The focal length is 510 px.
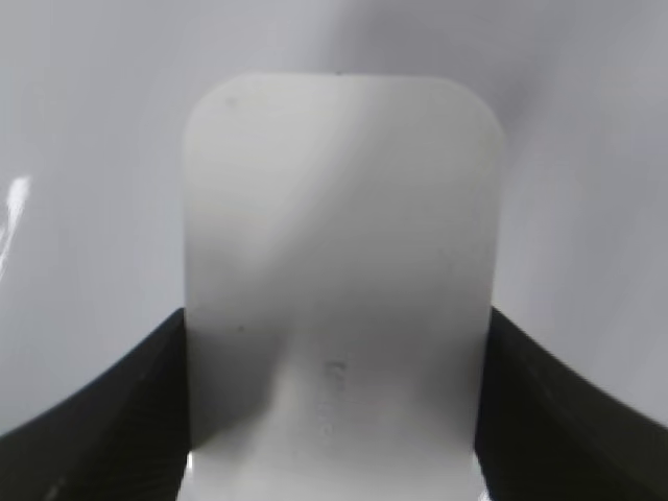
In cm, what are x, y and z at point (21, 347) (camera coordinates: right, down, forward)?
(-15.6, 5.7, 25.6)

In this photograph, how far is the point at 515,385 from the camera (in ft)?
0.294

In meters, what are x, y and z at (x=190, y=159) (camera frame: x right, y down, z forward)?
(-0.028, -0.014, 0.098)

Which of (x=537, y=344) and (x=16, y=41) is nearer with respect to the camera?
(x=537, y=344)

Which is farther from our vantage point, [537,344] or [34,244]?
[34,244]

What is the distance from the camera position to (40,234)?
24.6cm

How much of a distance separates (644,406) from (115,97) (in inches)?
11.08

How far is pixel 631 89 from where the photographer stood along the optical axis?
0.715ft

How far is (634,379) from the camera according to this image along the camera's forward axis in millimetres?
238

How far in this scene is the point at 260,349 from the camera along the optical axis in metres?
0.101

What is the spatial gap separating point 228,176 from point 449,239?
4.4 cm

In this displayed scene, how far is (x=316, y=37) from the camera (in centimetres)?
22.2

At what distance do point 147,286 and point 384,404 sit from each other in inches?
6.90

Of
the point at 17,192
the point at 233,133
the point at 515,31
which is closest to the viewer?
the point at 233,133

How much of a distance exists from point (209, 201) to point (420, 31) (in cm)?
15.7

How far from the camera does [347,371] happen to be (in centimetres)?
10.1

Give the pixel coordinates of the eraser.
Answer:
(339, 271)

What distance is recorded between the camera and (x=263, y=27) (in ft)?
0.732
